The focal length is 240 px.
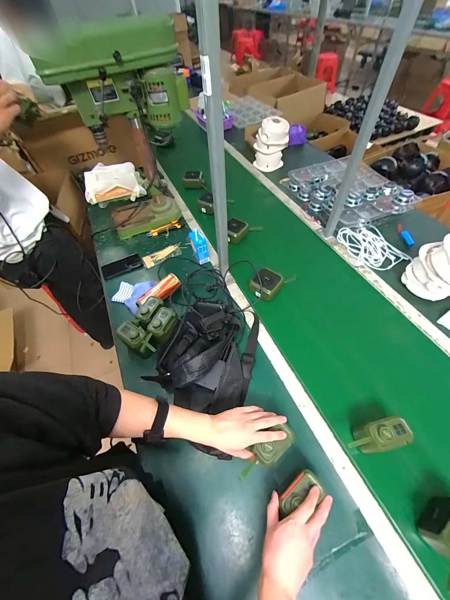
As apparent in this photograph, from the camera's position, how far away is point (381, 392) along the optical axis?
763 millimetres

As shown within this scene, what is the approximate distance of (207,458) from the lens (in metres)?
0.550

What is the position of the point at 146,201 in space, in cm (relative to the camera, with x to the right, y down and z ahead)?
(-36.0, -45.0, 108.8)

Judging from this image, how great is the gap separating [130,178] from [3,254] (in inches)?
19.69

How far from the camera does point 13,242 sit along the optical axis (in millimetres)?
754

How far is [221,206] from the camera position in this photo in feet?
2.040

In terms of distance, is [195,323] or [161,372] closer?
[161,372]

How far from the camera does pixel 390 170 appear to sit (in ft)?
4.196

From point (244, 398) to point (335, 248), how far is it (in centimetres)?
64.6

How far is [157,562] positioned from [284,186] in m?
1.249

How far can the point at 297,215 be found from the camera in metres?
1.043

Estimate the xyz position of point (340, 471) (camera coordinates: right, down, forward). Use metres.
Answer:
(0.253, 0.377, 0.523)

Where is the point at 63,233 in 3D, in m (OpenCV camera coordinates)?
(-0.603, -0.249, 0.888)

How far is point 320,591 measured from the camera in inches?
16.68

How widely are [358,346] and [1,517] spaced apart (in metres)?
0.944

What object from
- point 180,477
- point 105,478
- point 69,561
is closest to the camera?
point 69,561

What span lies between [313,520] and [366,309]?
694 mm

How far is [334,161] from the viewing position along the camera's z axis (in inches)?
46.24

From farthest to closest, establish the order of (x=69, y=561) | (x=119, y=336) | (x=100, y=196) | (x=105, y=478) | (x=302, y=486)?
(x=100, y=196) > (x=119, y=336) > (x=302, y=486) > (x=105, y=478) > (x=69, y=561)

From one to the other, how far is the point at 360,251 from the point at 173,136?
1.374m

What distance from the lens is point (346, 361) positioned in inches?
34.18

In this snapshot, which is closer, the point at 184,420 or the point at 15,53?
the point at 184,420

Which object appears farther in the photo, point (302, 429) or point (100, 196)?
point (100, 196)
